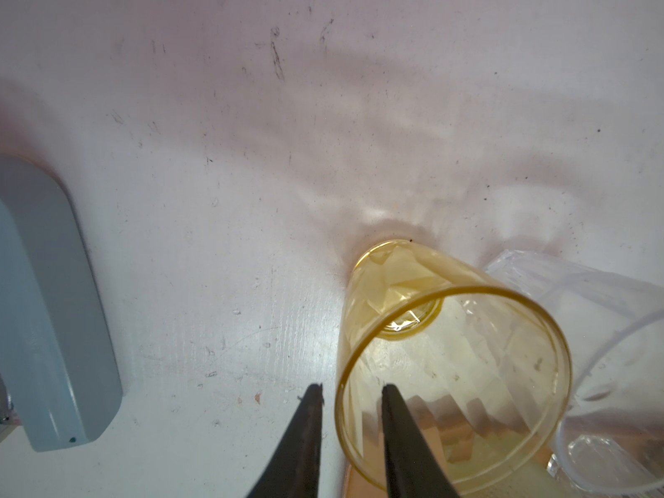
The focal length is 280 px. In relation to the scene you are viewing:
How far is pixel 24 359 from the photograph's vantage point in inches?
5.83

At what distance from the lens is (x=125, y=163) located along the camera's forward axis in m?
0.154

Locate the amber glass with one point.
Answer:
[404, 277]

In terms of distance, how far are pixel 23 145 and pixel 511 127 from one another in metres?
0.258

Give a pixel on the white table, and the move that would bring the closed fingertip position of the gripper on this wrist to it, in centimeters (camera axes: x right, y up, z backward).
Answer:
[340,108], offset (-0.1, 12.0, -5.4)

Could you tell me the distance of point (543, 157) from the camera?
15.6cm

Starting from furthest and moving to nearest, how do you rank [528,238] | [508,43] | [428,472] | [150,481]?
[150,481], [528,238], [508,43], [428,472]

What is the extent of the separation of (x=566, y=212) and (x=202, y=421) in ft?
0.909

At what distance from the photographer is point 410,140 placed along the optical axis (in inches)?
6.02

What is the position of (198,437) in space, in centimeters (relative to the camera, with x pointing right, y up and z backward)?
(-9.4, -12.6, -20.9)

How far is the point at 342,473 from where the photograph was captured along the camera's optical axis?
22.2 cm

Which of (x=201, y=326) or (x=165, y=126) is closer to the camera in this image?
(x=165, y=126)

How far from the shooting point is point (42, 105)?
146mm

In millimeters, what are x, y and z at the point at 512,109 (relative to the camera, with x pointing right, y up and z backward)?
(102, 74, -149)

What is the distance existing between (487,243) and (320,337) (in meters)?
0.123

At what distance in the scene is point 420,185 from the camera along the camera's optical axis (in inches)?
6.30

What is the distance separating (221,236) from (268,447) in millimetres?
153

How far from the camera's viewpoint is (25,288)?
13.8 centimetres

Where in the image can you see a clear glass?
(640, 345)

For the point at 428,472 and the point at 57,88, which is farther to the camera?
the point at 57,88
